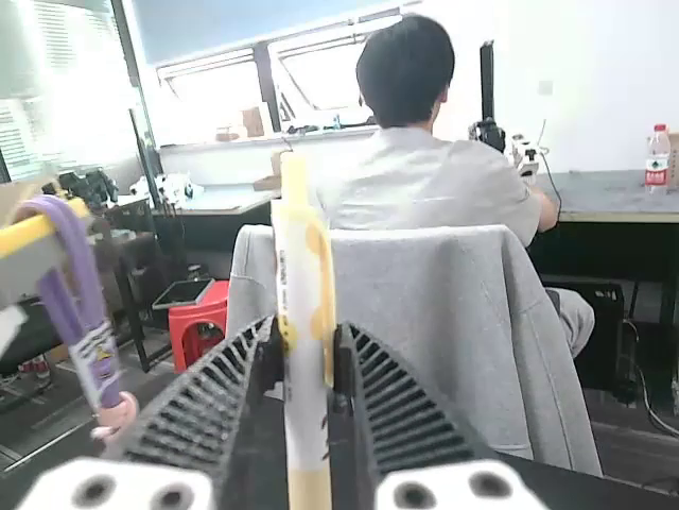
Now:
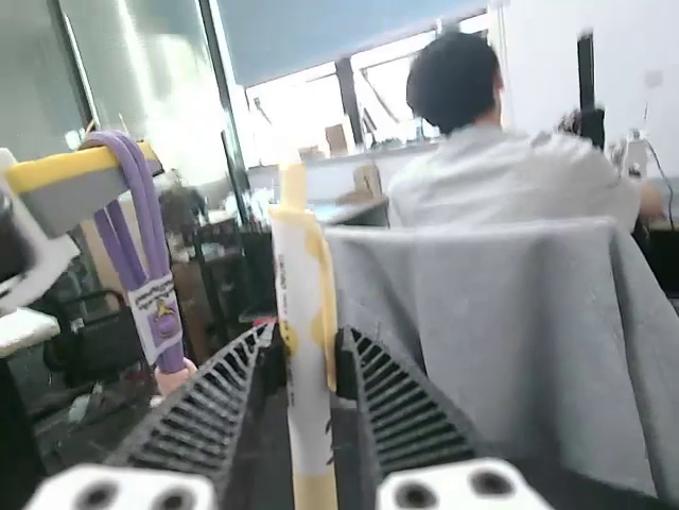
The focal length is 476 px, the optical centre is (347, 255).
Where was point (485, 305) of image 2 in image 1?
[397, 300]
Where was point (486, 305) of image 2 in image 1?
[398, 300]
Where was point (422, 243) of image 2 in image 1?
[341, 243]
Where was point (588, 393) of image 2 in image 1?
[482, 376]
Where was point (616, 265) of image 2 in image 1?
[506, 264]
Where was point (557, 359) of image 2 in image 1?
[457, 347]
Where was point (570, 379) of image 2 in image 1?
[467, 364]
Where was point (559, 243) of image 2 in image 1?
[460, 246]
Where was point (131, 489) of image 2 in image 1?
on the gripper
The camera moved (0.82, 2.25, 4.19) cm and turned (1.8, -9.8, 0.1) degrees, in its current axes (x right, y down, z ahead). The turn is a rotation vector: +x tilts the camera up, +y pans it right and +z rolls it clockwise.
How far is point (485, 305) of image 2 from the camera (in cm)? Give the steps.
Same point in image 1: (397, 300)
Lens distortion: small
Corrected for the turn = (397, 300) rotated by (-1.8, 9.8, -0.1) degrees = (482, 317)
Disparity in y = 317 - 305 = 12 px
Pixels from centre = 317 - 255 = 62 px
Depth = (focal length * move down - pixels from centre * move ahead) / disparity = (476 * 2.25 - 62 * 4.19) / 12 = (1071 - 259.78) / 12 = 811.22 / 12 = 67.6 cm
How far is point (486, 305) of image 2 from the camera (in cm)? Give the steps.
Same point in image 1: (398, 300)
Lens distortion: small
Corrected for the turn = (398, 300) rotated by (-1.8, 9.8, -0.1) degrees = (483, 317)
Disparity in y = 317 - 305 = 12 px
Pixels from centre = 317 - 255 = 62 px
Depth = (focal length * move down - pixels from centre * move ahead) / disparity = (476 * 2.25 - 62 * 4.19) / 12 = (1071 - 259.78) / 12 = 811.22 / 12 = 67.6 cm
